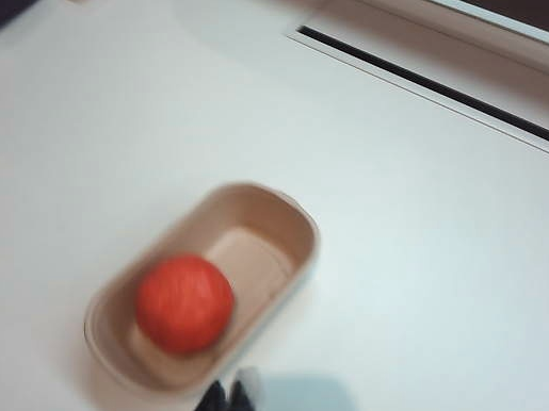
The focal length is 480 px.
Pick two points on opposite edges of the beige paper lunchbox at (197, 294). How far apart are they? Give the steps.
Actual size ≈ 18.0 cm
Opposite edges: (114, 377), (292, 200)
Apparent size = √((292 − 114)² + (377 − 200)²) = 251 px
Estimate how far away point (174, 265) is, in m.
0.344
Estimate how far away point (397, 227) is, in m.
0.427
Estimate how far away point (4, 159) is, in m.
0.502
